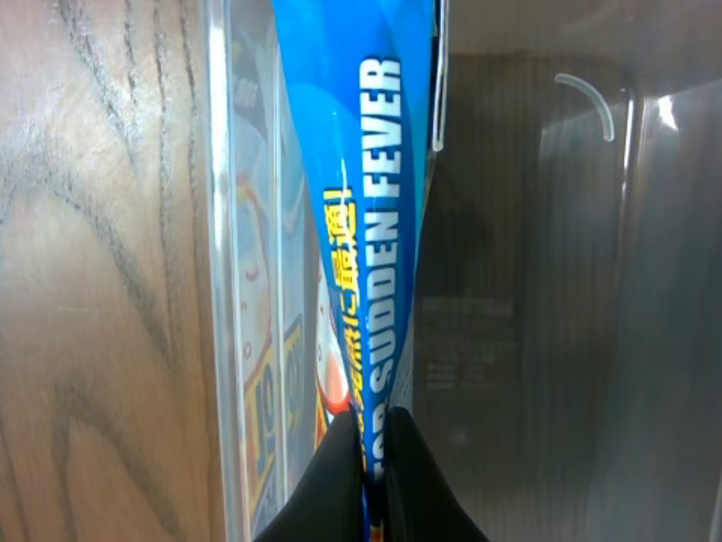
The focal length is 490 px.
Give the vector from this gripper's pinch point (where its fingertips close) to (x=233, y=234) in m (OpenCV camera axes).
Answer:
(-0.051, -0.049, 0.094)

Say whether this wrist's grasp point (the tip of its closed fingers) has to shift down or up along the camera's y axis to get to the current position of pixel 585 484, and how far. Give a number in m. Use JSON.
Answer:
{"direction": "down", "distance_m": 0.058}

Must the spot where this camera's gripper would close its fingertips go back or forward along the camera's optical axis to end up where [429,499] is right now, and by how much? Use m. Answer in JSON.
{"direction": "back", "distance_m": 0.034}

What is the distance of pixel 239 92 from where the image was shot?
7.00 inches

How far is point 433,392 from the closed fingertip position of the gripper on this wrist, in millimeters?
111

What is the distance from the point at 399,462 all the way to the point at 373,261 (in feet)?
0.10

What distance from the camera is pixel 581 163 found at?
0.18 meters

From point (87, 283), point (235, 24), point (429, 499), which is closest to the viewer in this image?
point (429, 499)

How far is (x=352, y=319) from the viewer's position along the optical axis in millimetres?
72

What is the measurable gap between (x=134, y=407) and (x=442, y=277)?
139 mm

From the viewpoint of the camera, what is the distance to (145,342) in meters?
0.20

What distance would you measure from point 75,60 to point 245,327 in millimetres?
116

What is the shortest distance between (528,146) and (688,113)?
2.34 inches

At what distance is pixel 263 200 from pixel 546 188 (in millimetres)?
107

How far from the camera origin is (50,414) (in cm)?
20.8

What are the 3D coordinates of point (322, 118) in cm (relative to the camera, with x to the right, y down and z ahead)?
(-0.5, -2.2, 7.0)

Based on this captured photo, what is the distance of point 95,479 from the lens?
0.21 metres

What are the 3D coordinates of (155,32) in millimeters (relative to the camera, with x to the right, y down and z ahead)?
(-73, -85, 174)

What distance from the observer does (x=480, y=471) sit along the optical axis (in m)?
0.21

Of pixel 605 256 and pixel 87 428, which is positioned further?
pixel 87 428

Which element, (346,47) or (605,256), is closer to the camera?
(346,47)

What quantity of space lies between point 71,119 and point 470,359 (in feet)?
0.58

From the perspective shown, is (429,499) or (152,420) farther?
(152,420)

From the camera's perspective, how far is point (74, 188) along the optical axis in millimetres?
187

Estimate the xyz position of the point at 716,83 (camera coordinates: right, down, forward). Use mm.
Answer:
(129, -68, 172)

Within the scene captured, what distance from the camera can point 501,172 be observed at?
0.595ft

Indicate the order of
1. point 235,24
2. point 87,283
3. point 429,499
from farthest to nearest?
point 87,283
point 235,24
point 429,499
